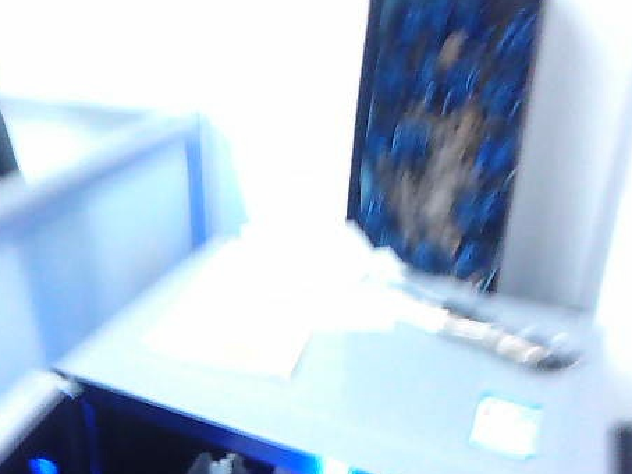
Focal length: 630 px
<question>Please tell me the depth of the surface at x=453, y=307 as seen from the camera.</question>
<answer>0.659 metres</answer>
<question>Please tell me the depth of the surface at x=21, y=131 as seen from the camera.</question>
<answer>1.125 metres</answer>
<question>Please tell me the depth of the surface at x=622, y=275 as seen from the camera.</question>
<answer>0.742 metres</answer>
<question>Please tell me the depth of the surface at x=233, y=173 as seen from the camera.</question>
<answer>1.073 metres</answer>
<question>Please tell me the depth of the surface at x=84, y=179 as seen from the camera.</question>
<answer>0.755 metres</answer>
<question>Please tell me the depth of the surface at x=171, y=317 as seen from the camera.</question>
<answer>0.632 metres</answer>
